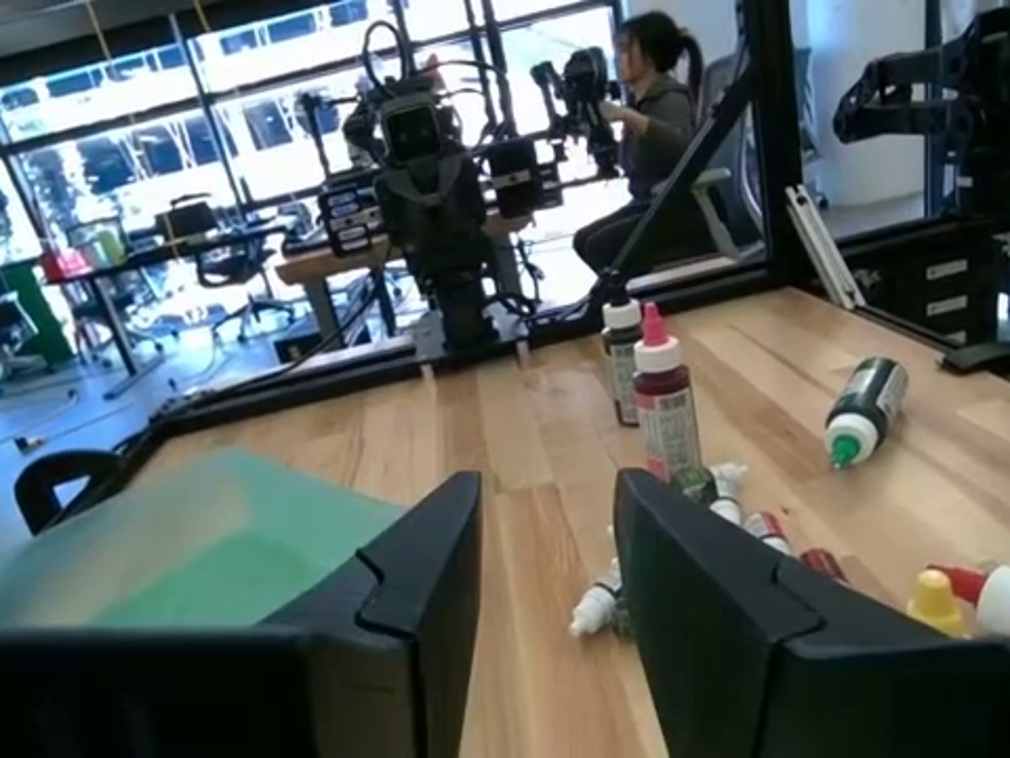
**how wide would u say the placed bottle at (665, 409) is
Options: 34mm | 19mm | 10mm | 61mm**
34mm

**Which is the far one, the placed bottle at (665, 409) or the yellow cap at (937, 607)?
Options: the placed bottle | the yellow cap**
the placed bottle

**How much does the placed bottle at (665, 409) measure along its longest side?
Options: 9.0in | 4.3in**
4.3in

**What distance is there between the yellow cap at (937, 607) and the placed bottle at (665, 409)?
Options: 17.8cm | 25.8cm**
25.8cm

